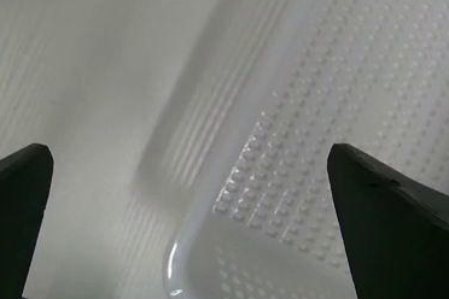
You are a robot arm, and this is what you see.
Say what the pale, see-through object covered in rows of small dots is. It looks like a translucent plastic basket or tray with a dotted base.
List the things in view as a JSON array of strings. ["translucent dotted tray or basket", "pale surface", "two dark gripper fingers"]
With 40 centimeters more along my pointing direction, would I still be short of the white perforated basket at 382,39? no
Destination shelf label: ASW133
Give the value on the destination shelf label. ASW133
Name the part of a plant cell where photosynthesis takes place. The chloroplast
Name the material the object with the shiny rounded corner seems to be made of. Translucent plastic
